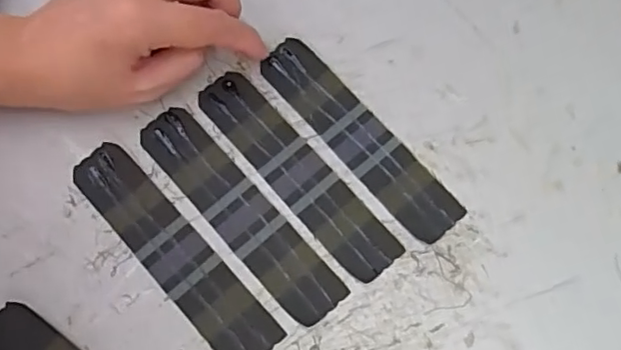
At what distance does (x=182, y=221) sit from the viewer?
310 mm

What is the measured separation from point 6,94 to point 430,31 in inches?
9.36

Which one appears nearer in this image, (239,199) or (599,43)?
(239,199)

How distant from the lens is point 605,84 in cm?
34.7

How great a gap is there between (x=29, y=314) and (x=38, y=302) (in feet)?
0.043

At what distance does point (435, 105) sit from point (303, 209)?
97mm

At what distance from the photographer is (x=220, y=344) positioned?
0.956ft

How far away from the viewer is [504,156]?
32.5 centimetres

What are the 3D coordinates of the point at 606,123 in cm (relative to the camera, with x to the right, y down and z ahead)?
(17.1, -3.0, 33.8)

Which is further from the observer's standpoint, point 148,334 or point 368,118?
point 368,118

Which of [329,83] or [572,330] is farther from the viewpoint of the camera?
[329,83]

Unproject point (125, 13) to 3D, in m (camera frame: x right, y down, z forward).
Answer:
(-0.087, -0.076, 0.276)

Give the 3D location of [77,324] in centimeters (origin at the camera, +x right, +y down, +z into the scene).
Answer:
(-11.6, 7.4, 29.1)

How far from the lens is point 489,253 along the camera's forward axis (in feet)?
1.019

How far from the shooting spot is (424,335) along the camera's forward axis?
0.297 meters

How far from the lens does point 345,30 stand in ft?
1.139

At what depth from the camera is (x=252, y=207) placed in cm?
31.4

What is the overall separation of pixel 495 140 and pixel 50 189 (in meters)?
0.243

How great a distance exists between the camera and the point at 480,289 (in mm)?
305

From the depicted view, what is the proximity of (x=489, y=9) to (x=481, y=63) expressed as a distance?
37mm

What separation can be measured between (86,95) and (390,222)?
173 mm
